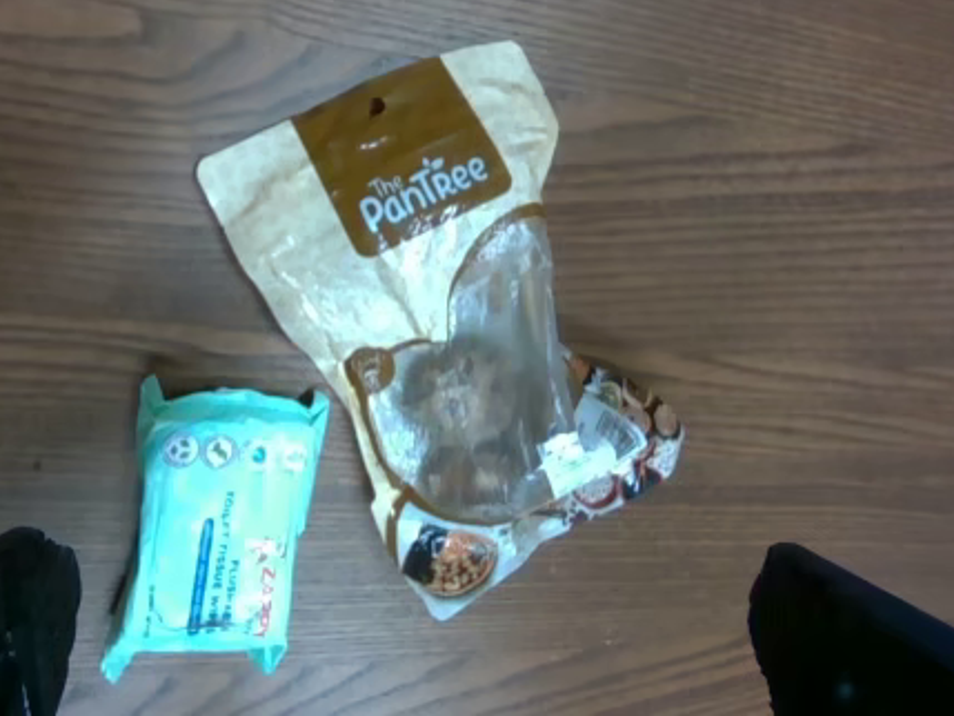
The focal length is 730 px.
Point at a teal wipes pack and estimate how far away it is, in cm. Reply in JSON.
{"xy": [230, 441], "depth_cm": 29.3}
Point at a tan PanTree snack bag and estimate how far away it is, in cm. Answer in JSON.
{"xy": [372, 196], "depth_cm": 28.6}
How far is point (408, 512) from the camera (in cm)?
31.9
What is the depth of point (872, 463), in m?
0.424
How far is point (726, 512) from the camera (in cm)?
39.8
